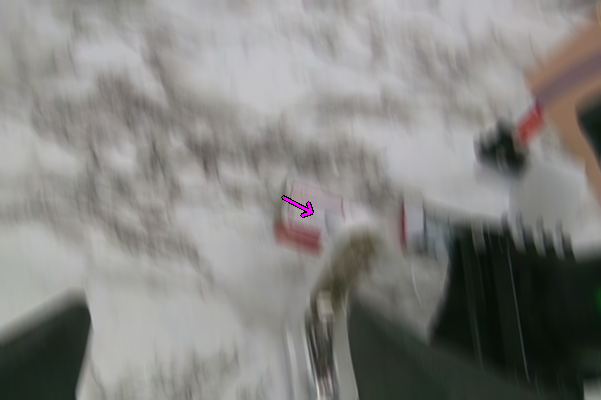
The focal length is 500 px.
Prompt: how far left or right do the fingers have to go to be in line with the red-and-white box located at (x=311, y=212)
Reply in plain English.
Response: The side offset from the fingertips to the red-and-white box located at (x=311, y=212) works out to 0.061 metres right.

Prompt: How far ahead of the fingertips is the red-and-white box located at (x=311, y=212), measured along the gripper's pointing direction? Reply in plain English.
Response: The fingertips would draw even with the red-and-white box located at (x=311, y=212) after a forward move of 0.179 metres.

